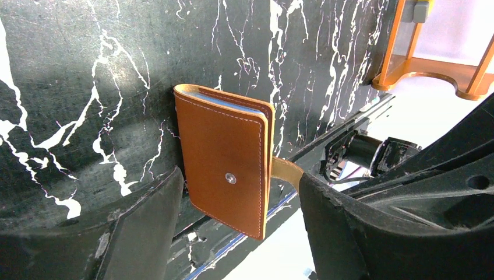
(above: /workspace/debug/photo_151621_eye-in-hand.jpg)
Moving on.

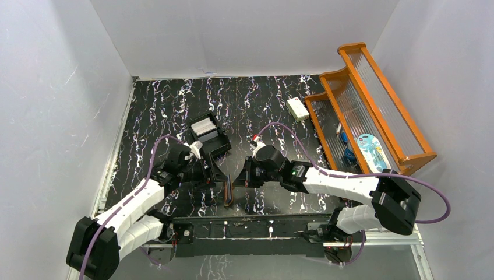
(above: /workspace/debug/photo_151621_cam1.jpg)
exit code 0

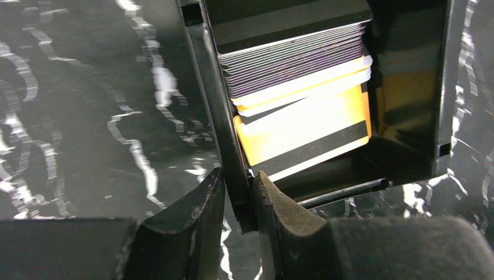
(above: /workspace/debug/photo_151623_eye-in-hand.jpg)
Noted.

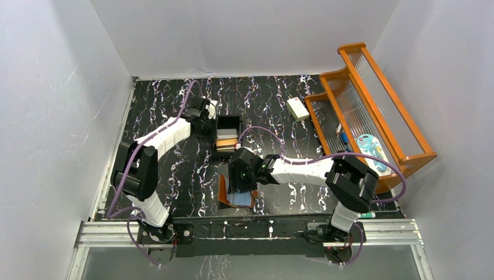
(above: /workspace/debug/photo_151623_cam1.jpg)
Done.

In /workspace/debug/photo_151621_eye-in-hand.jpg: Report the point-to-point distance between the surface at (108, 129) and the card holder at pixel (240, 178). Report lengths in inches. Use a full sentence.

Measured point to point, the surface at (108, 129) and the card holder at pixel (240, 178) are 3.5 inches apart.

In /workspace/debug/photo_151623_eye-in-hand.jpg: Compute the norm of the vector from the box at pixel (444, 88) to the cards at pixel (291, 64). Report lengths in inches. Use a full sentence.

The cards at pixel (291, 64) lies at a distance from the box at pixel (444, 88) of about 3.2 inches.

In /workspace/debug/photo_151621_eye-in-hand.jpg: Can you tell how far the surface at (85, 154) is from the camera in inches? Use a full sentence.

The distance between the lens and the surface at (85, 154) is 5.9 inches.

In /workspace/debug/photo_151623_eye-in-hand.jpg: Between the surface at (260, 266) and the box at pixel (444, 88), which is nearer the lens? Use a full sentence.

Looking at the box at pixel (444, 88) and the surface at (260, 266), what sits nearer the lens is the box at pixel (444, 88).

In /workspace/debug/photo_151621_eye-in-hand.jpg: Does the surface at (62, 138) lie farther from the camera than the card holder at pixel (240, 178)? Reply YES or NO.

NO

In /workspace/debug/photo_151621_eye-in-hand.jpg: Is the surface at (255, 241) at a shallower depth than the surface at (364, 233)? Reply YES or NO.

NO

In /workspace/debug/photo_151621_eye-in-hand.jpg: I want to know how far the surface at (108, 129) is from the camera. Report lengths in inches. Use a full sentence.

The estimated depth of the surface at (108, 129) from the camera is 6.1 inches.

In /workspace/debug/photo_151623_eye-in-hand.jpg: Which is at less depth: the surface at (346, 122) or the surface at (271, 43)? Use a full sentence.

In the comparison between the surface at (346, 122) and the surface at (271, 43), the closer to the camera is the surface at (271, 43).

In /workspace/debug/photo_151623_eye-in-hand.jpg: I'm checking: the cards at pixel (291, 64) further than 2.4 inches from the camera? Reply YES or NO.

YES

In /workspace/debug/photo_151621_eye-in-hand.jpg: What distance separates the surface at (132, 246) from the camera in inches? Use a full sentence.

The camera sees the surface at (132, 246) at a depth of 3.3 inches.

